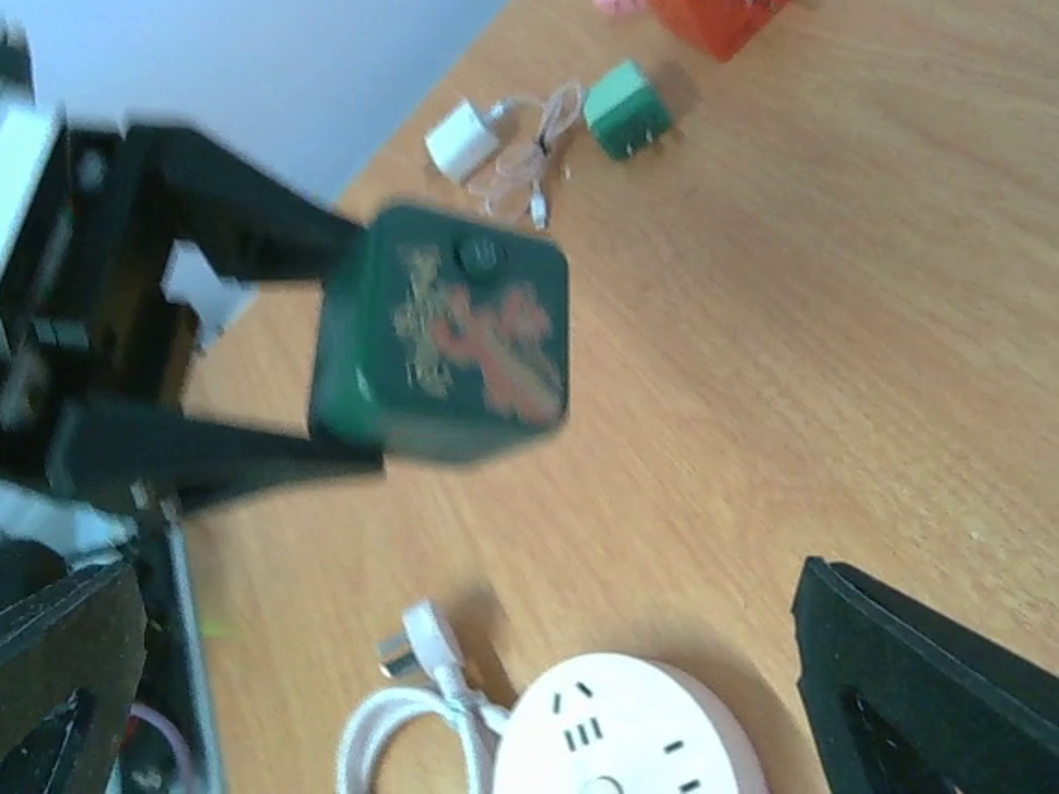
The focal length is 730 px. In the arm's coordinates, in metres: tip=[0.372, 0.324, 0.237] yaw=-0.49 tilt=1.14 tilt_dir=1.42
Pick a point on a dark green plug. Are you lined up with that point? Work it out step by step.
Dark green plug: at (443, 330)
Going straight down, the gripper lands at: (853, 735)
Offset right in the image ≈ -0.032 m
Offset up in the image ≈ 0.075 m
Image right, in the arm's axes = (cos(yaw), sin(yaw)) = (cos(-0.49), sin(-0.49)) = (0.882, -0.471)
Image up, in the arm's axes = (-sin(yaw), cos(yaw)) = (0.471, 0.882)
Move = offset right × image right + offset up × image up = -0.032 × (0.882, -0.471) + 0.075 × (0.471, 0.882) = (0.007, 0.081) m
New position = tip + move = (0.372, 0.324) + (0.007, 0.081) = (0.379, 0.405) m
Length of the move = √(0.007² + 0.081²) = 0.081 m
Lined up (within 0.02 m)? 0.081 ≥ 0.02, so no
